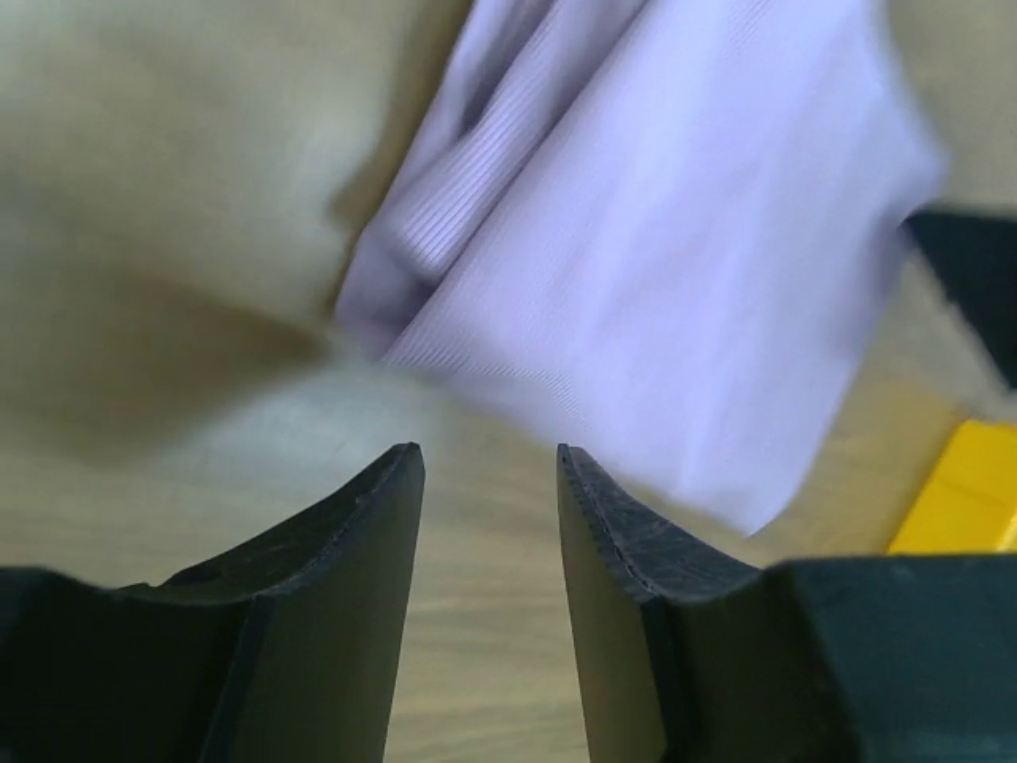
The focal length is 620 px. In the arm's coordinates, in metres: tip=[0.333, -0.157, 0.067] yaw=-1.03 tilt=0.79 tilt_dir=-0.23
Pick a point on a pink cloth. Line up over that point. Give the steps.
Pink cloth: pixel (633, 242)
Spot straight below the gripper: (403, 401)
Offset right in the image: about 0.066 m
Offset up in the image: about 0.044 m
Image right, in the arm's axes = (cos(yaw), sin(yaw)) = (cos(-1.03), sin(-1.03)) = (0.515, -0.857)
Image up, in the arm's axes = (-sin(yaw), cos(yaw)) = (0.857, 0.515)
Move = offset right * image right + offset up * image up = 0.066 * (0.515, -0.857) + 0.044 * (0.857, 0.515) = (0.072, -0.034) m
Goal = tip + move = (0.333, -0.157) + (0.072, -0.034) = (0.405, -0.191) m
Length of the move = sqrt(0.072^2 + (-0.034)^2) = 0.080 m
Lined up to begin with (within 0.02 m)? 0.080 >= 0.02, so no
